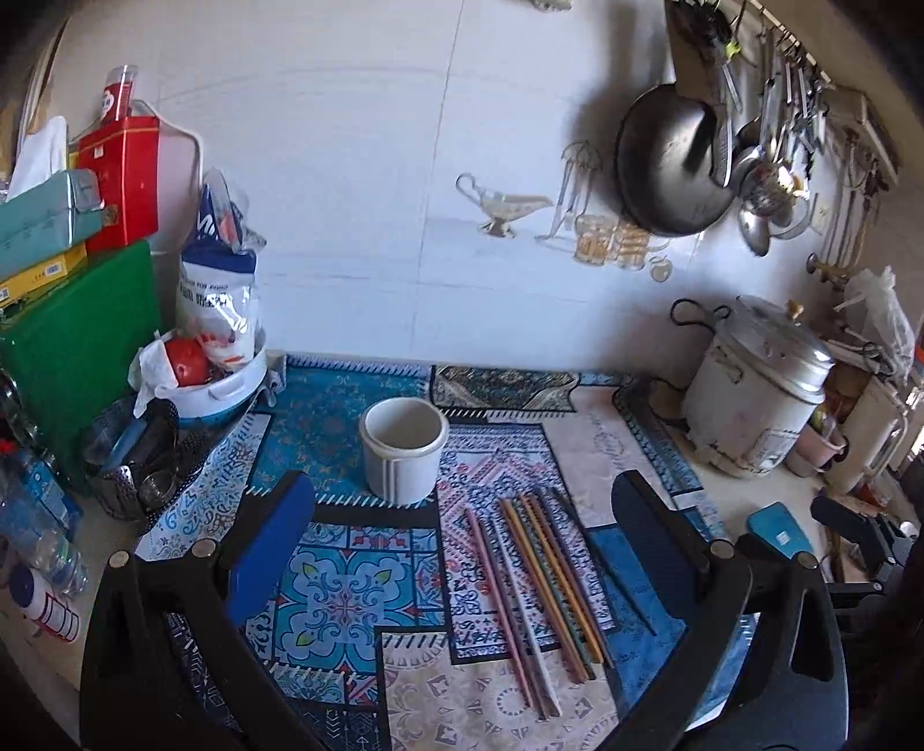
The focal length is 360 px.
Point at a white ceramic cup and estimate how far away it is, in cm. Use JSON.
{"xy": [402, 431], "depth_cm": 39.7}
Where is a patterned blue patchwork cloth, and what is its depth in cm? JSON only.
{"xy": [380, 637], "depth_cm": 25.0}
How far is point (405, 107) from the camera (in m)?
0.35
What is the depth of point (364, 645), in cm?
23.9
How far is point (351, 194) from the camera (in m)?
0.41
